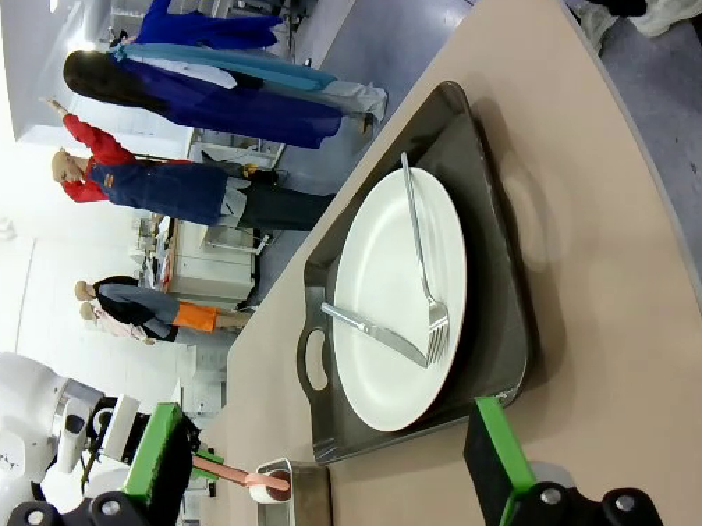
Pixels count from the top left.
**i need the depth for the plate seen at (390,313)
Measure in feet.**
About 1.7 ft

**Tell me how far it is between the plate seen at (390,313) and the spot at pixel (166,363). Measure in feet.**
About 14.2 ft

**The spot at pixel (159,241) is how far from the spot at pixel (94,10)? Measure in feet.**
About 7.6 ft

